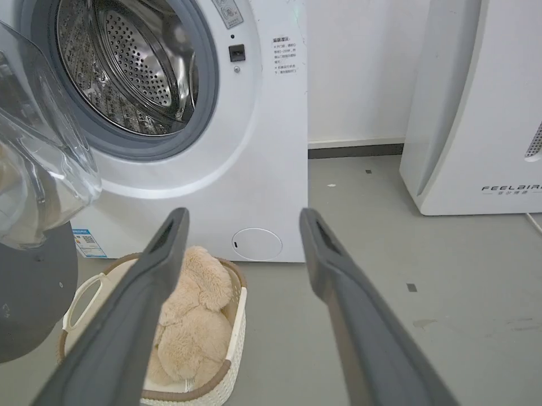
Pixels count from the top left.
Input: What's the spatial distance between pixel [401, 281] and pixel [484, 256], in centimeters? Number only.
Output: 20.7
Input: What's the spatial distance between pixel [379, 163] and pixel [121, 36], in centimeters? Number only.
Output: 89.5
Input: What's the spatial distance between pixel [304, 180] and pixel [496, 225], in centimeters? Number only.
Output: 56.1
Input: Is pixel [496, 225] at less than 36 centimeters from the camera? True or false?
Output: false
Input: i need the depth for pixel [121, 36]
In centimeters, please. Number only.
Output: 69.1
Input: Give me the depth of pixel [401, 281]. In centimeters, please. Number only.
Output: 64.6
